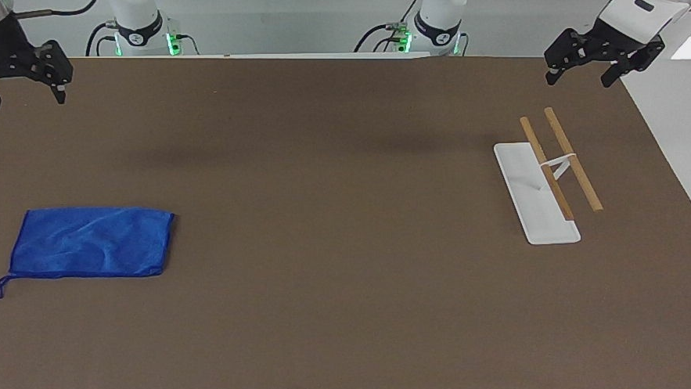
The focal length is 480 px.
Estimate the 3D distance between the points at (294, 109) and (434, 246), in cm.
44.5
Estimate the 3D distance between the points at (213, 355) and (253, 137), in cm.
47.2
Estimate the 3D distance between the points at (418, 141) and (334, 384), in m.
0.55
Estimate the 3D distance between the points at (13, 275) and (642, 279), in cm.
118.4
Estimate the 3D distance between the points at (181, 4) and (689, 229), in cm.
167.6
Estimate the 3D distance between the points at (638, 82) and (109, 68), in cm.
134.5
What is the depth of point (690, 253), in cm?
95.1
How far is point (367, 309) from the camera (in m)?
0.87
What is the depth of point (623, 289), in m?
0.90
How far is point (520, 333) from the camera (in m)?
0.85
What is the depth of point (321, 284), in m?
0.90
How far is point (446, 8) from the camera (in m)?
1.24
